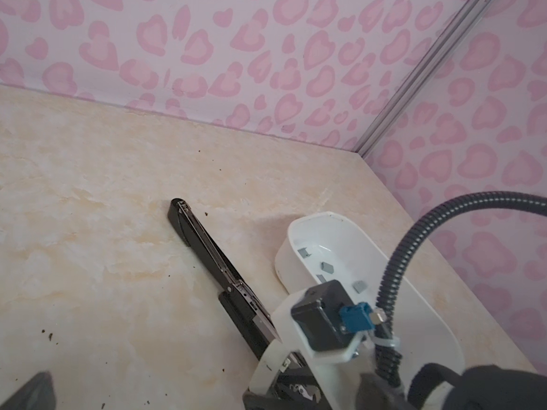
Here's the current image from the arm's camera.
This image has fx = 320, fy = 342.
Which is further into the scene, the spot at pixel [277, 402] or the spot at pixel [270, 131]?
1. the spot at pixel [277, 402] 2. the spot at pixel [270, 131]
2
If you measured from the camera, would the spot at pixel [169, 260] or the spot at pixel [460, 248] be closer?
1. the spot at pixel [460, 248] 2. the spot at pixel [169, 260]
2
How far apart, point to point, are the spot at pixel [169, 260] and the spot at pixel [117, 258]?
1. 66 mm 2. 100 mm
1
Is the spot at pixel [194, 292] nearer than 480 mm to the camera or not?
1. No 2. Yes
2
